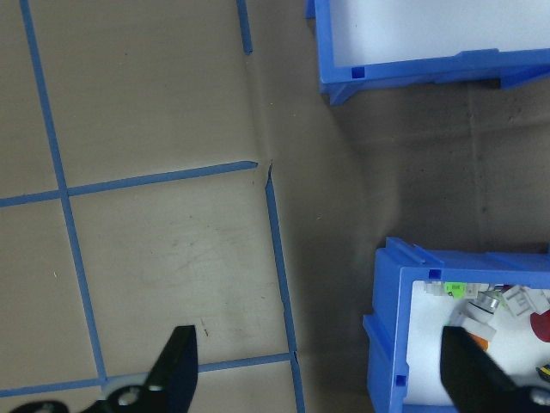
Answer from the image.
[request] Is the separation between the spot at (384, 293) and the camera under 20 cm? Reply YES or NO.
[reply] NO
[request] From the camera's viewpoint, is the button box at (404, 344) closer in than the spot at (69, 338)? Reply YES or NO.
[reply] YES
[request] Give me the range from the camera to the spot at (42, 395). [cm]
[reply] 50.3 cm
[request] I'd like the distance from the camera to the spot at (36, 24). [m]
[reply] 0.447 m
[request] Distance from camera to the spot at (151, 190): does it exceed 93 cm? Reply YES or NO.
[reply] NO
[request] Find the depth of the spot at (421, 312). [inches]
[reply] 17.7 in
